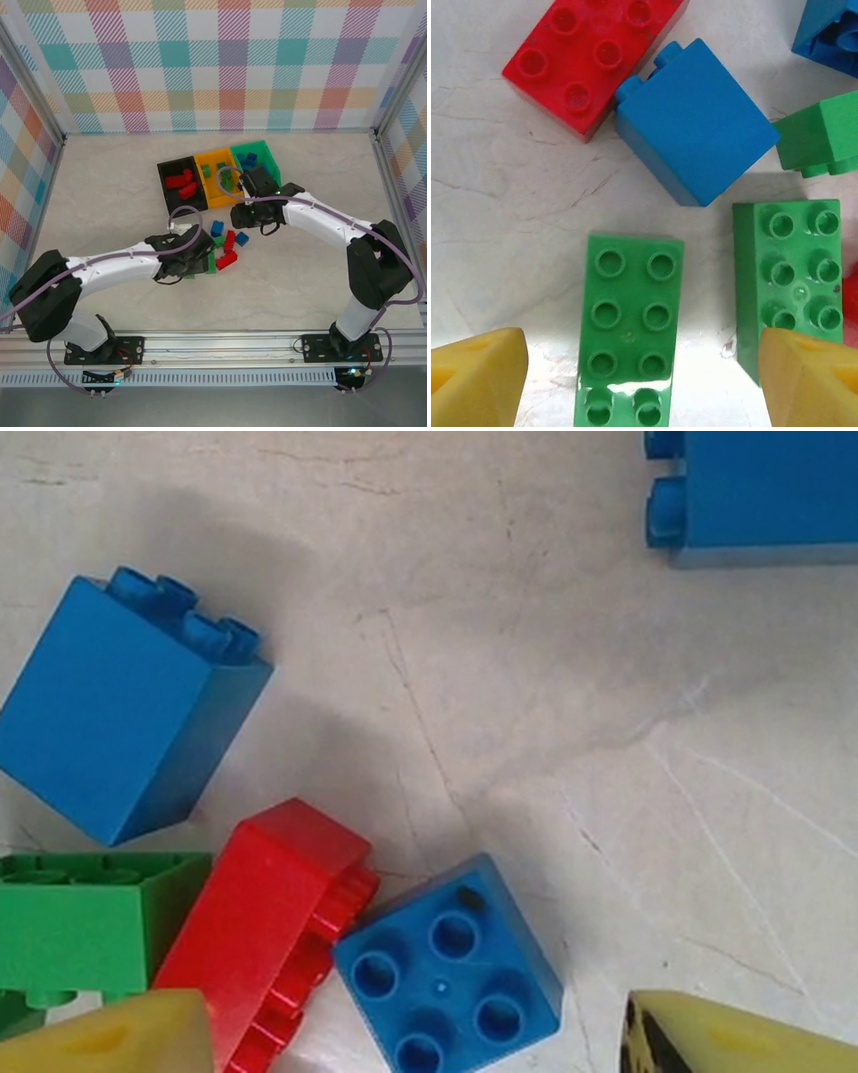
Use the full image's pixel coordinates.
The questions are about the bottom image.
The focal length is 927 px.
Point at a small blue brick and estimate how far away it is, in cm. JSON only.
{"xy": [448, 978], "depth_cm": 16.4}
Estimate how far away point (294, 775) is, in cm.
19.0
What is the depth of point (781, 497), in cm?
14.0
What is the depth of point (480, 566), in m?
0.181
